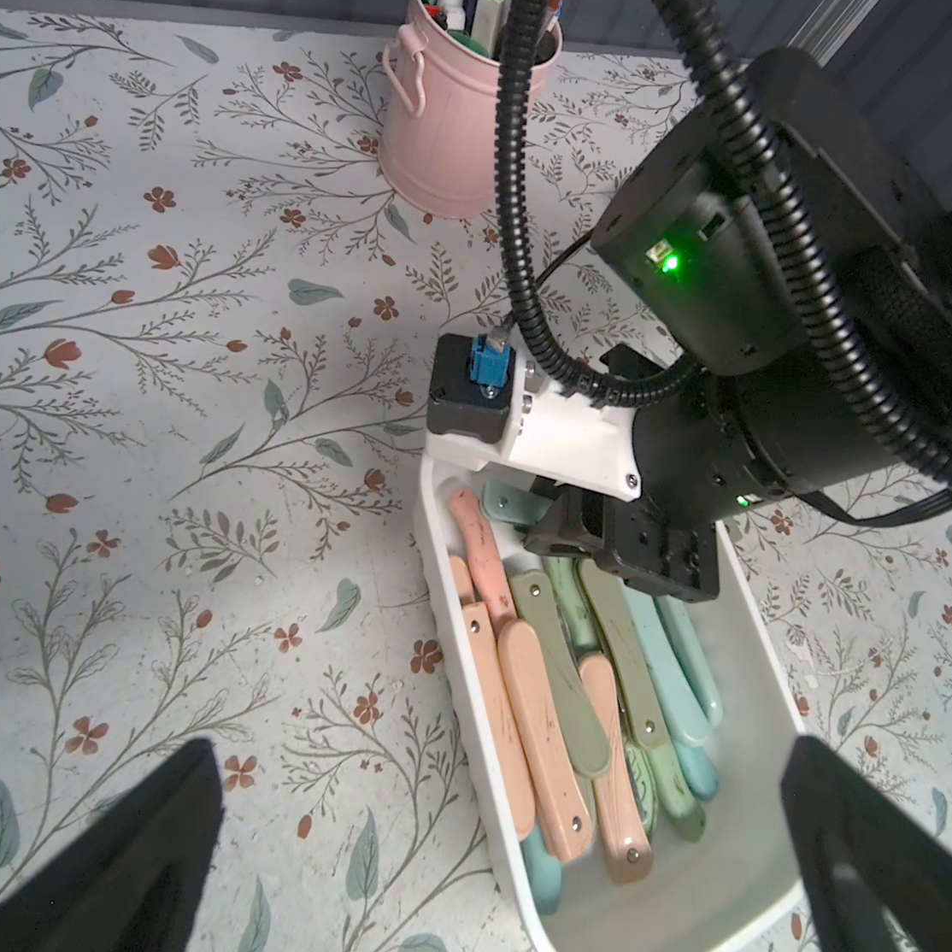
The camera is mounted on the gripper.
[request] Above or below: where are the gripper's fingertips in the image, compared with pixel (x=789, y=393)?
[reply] Below.
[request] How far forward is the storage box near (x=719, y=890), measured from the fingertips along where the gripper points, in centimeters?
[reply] 8.3 cm.
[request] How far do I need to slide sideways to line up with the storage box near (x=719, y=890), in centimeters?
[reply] 9.9 cm right.
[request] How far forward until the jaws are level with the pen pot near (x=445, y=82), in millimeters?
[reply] 323 mm.
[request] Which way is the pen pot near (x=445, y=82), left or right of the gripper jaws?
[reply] Left.
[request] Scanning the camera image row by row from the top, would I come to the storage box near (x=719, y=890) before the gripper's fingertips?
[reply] No.
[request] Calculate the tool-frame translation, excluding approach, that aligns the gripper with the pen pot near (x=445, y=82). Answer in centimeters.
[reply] 3.1 cm left, 11.1 cm up.
